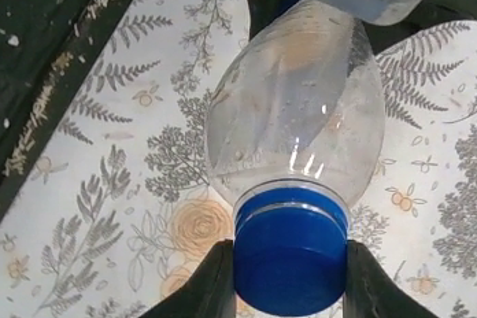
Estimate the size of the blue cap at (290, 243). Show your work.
Actual span ≈ 3.3 cm
Opposite edges: (288, 316), (292, 188)
Span in pixels = √((292 - 288)² + (316 - 188)²) = 128 px
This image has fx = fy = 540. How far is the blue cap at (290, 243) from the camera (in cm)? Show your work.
Depth = focal length × actual span / span in pixels = 540 × 3.3 / 128 = 13.9 cm
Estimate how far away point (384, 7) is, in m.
0.094
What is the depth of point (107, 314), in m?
0.325
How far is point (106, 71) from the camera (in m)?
0.342
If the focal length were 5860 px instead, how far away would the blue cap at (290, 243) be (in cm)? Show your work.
Depth = focal length × actual span / span in pixels = 5860 × 3.3 / 128 = 151.1 cm
